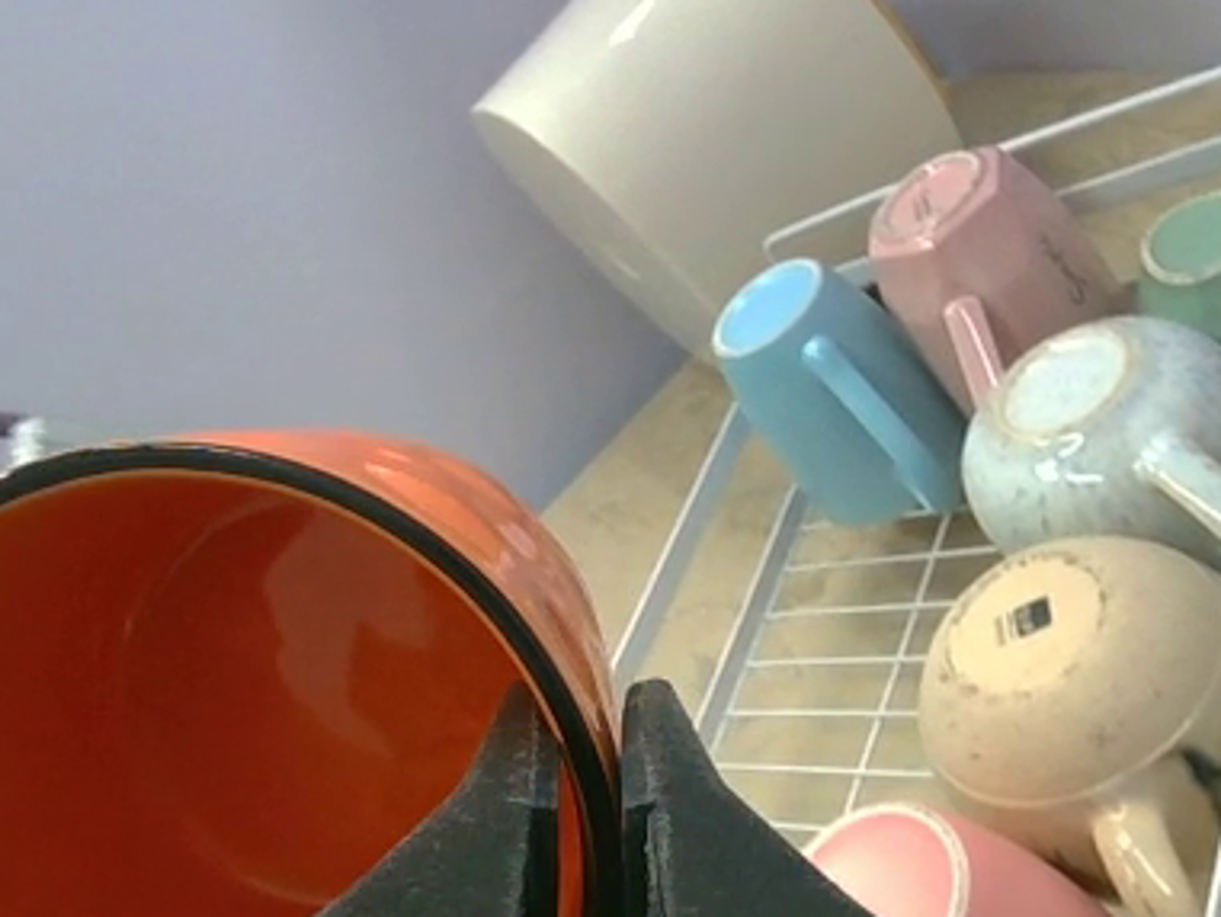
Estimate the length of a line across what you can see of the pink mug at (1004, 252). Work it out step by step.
Real span ≈ 7.4 cm
Opposite edges: (902, 323), (1066, 210)
Span in the image = √((1066 - 902)² + (323 - 210)²) = 199 px
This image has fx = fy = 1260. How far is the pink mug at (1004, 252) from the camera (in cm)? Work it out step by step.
Depth = focal length × real span / span in the image = 1260 × 7.4 / 199 = 46.9 cm
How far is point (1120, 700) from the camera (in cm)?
32.2
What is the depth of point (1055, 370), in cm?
41.7
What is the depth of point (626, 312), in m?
0.922
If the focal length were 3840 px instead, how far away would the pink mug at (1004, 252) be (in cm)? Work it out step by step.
Depth = focal length × real span / span in the image = 3840 × 7.4 / 199 = 142.8 cm
